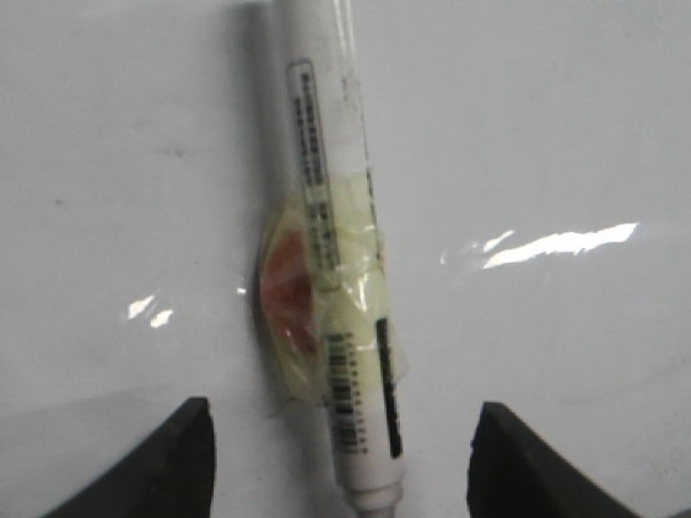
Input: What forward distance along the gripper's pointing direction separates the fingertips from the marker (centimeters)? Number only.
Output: 1.4
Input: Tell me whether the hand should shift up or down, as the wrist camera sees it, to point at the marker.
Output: up
